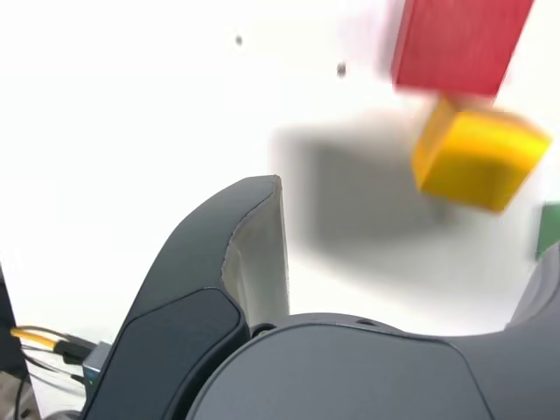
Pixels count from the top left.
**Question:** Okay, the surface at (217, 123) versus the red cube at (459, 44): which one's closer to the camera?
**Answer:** the red cube at (459, 44)

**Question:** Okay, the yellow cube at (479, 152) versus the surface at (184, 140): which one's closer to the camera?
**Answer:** the yellow cube at (479, 152)

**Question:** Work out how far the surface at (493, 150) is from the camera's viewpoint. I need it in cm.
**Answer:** about 14.3 cm

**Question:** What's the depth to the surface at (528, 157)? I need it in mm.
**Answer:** about 140 mm

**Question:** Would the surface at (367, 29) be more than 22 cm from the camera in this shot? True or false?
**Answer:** false

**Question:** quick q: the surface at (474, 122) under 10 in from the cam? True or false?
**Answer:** true

